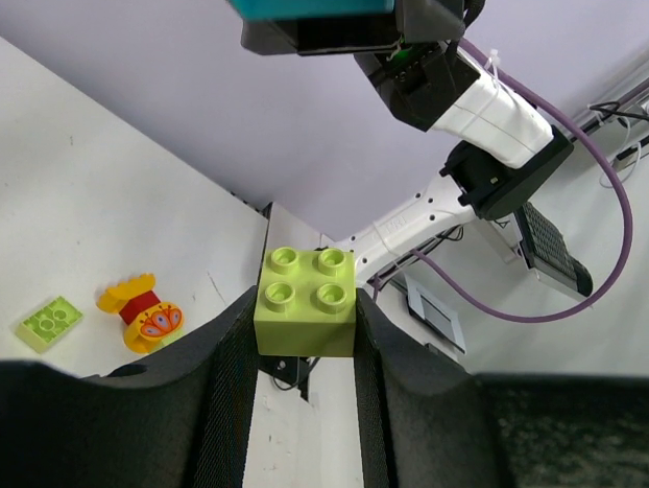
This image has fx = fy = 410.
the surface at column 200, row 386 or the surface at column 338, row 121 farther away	The surface at column 338, row 121.
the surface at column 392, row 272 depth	0.916 metres.
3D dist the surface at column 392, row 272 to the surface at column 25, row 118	0.709 metres.
